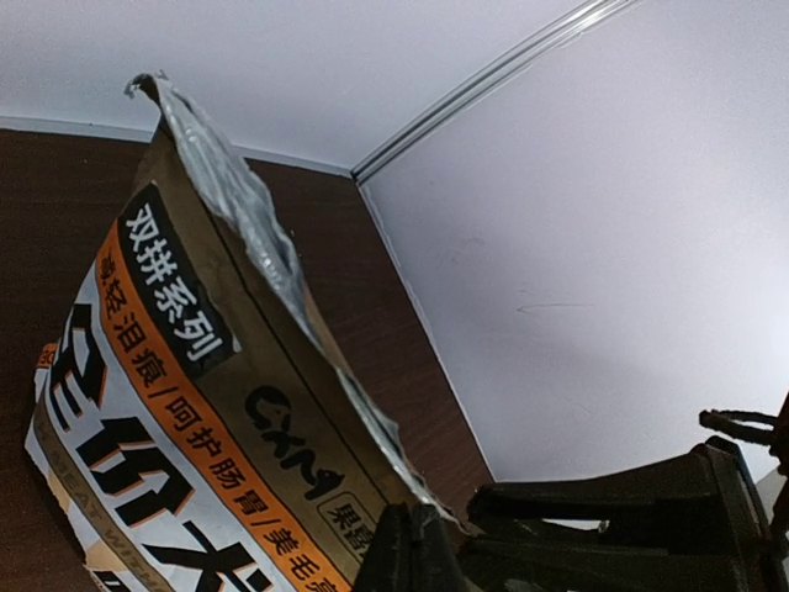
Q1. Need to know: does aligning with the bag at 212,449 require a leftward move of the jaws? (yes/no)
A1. Yes

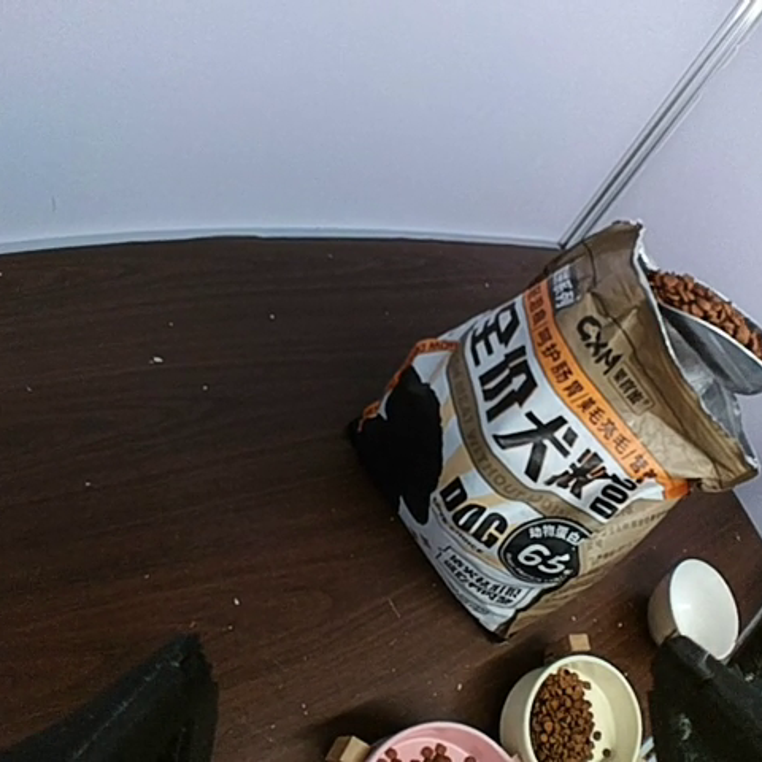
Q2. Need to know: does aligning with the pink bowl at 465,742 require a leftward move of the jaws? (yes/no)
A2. No

